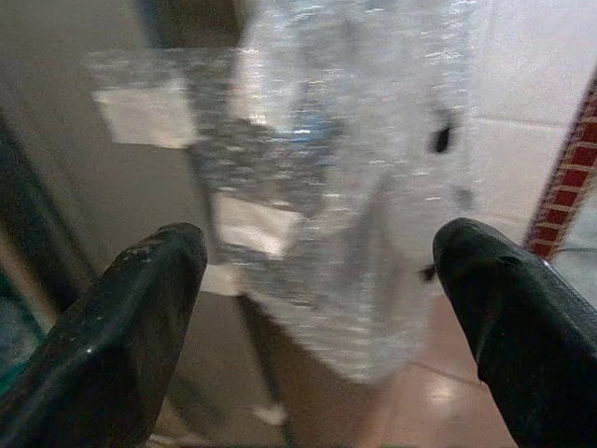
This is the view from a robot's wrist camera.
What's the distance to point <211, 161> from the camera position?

9.4in

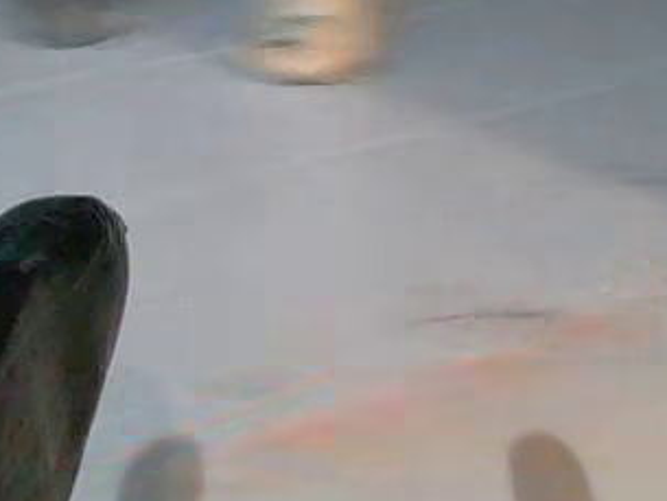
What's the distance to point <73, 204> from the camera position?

3.7in

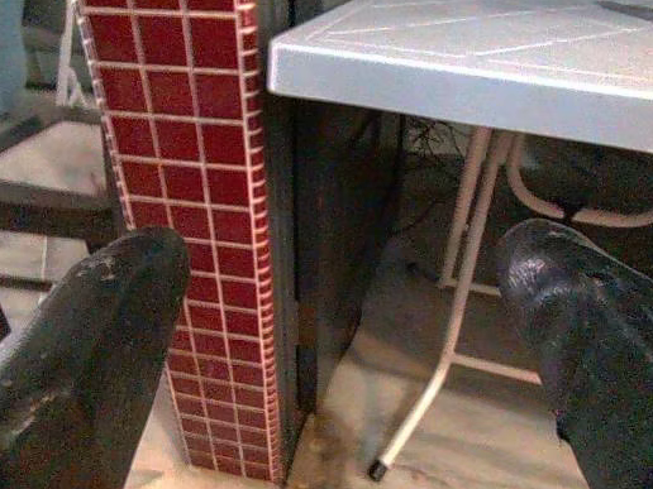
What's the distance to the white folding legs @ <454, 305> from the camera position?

35.3in

